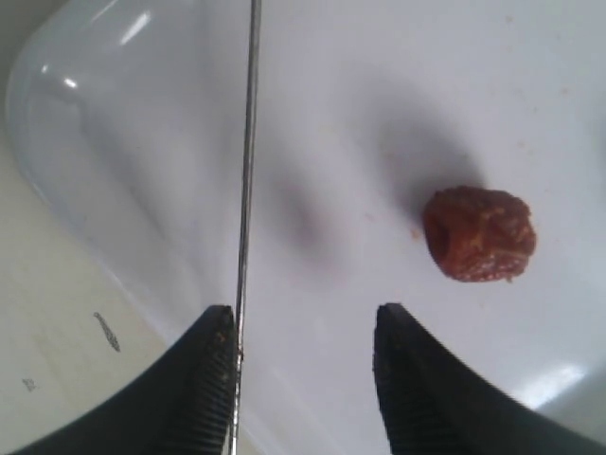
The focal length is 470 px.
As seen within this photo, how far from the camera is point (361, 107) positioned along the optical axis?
0.129 metres

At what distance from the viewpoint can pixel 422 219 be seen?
0.135m

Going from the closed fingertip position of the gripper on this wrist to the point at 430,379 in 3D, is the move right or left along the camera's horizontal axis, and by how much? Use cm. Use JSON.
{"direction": "right", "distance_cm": 2.1}

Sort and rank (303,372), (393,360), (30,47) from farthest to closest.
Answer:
(303,372) → (30,47) → (393,360)

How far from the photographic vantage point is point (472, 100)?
0.424 ft

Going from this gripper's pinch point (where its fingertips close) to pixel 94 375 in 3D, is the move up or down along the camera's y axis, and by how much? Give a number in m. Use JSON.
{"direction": "down", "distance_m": 0.019}

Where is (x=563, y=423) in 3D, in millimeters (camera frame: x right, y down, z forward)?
(81, 66, 146)

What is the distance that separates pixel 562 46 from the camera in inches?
5.01

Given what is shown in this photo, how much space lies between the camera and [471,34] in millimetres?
126

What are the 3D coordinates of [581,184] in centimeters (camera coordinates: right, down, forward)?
(7.9, -0.7, 13.4)

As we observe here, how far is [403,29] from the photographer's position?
0.413 feet

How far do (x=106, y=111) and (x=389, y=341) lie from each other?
9.6 cm

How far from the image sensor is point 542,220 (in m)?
0.135

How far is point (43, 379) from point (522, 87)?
0.168 meters

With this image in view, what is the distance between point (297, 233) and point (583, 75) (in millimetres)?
90

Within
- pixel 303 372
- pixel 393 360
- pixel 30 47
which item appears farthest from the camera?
pixel 303 372

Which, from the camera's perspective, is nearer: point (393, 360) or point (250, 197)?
point (393, 360)

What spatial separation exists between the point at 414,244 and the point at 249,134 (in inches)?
2.26

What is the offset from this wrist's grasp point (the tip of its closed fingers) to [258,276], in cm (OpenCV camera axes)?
(-1.4, -1.4, 1.9)

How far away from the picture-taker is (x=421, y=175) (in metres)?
0.133

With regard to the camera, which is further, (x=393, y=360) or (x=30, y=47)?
(x=30, y=47)

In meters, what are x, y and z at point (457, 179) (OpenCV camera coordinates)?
(0.044, -0.008, 0.133)

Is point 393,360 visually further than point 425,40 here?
No

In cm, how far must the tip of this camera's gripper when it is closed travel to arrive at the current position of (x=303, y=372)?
3.0

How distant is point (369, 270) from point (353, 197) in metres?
0.023

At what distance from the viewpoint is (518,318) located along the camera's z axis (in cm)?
14.1

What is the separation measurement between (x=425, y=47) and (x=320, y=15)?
0.097 feet
